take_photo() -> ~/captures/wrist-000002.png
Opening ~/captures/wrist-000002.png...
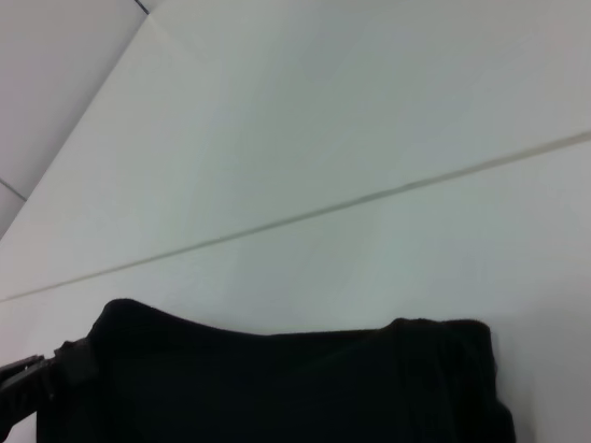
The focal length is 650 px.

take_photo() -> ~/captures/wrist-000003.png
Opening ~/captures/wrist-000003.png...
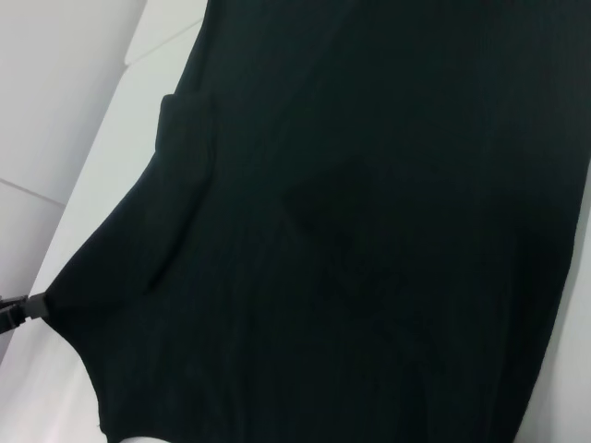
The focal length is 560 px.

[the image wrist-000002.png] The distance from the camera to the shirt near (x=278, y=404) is 31.5 centimeters.
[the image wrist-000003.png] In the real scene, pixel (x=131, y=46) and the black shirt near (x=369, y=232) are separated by 66.4 centimeters, point to point.
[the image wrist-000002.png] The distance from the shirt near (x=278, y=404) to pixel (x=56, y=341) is 28.9 centimeters.
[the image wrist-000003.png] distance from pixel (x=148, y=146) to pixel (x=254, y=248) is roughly 29.7 centimeters
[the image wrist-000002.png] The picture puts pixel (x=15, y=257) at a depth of 72.7 centimeters.
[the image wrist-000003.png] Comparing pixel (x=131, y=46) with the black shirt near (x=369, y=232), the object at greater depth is pixel (x=131, y=46).
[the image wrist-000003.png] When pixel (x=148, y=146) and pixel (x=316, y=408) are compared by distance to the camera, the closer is pixel (x=316, y=408).
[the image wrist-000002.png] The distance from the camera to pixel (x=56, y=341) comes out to 53.6 centimeters.
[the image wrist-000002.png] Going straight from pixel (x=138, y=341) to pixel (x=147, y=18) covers 77.6 centimeters.
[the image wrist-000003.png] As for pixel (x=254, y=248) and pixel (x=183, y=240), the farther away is pixel (x=183, y=240).
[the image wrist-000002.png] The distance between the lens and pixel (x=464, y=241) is 32.8 centimeters.
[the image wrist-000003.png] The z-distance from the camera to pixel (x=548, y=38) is 26.1 centimeters.
